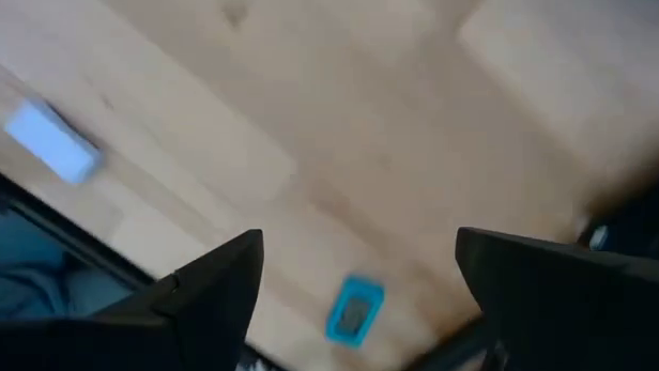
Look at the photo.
The spot at pixel 123,120 and the spot at pixel 566,58 differ in depth, and the closer of them is the spot at pixel 566,58.
Comparing how far the spot at pixel 91,201 and the spot at pixel 184,81 are from the camera, the nearer is the spot at pixel 184,81.
The camera is separated from the spot at pixel 104,113 by 27.8 cm.
